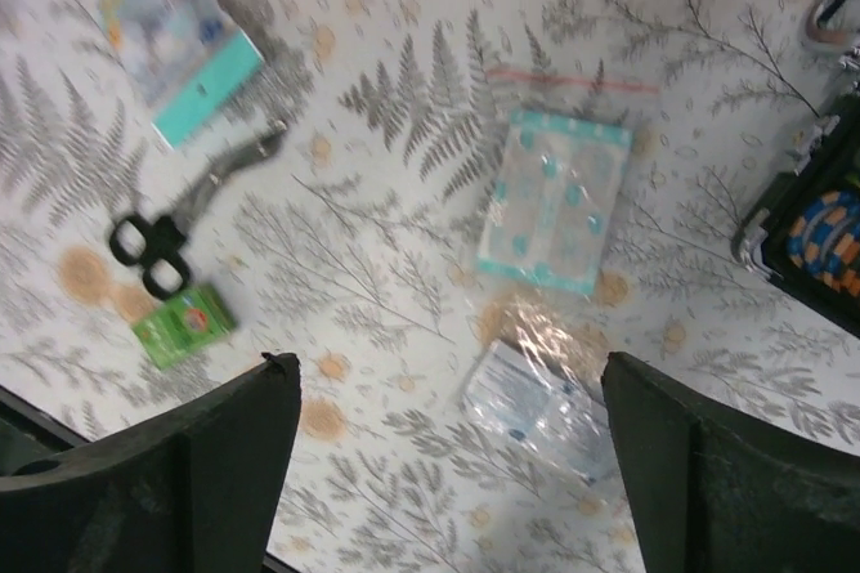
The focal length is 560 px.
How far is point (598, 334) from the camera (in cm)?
31.7
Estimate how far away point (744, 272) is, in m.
0.296
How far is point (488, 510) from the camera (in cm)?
35.3
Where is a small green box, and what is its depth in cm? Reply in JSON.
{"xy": [189, 323], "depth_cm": 34.4}
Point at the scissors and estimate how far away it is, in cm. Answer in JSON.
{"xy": [162, 233], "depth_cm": 34.9}
